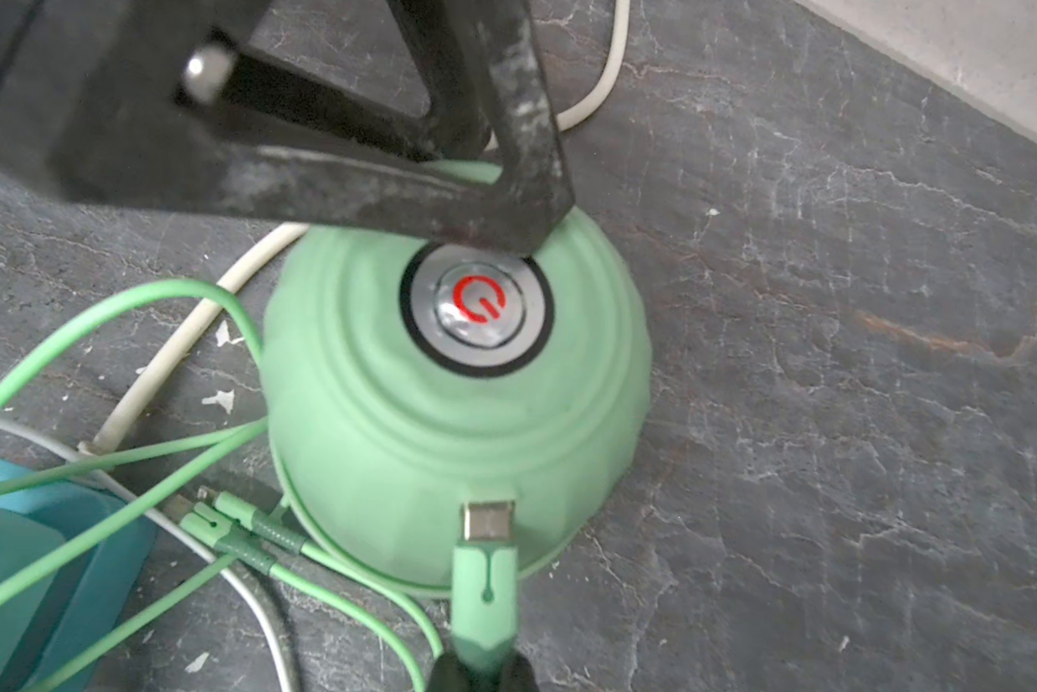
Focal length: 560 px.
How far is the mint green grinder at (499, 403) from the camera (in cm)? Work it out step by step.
True span: about 6.9 cm
Edges: (270, 420), (649, 393)
Apparent span = sqrt((649 - 270)^2 + (420 - 393)^2) = 380 px
Distance = focal length * true span / apparent span = 560 * 6.9 / 380 = 10.2 cm
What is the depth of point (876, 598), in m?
0.213
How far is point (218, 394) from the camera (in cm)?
20.4
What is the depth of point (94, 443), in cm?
18.2
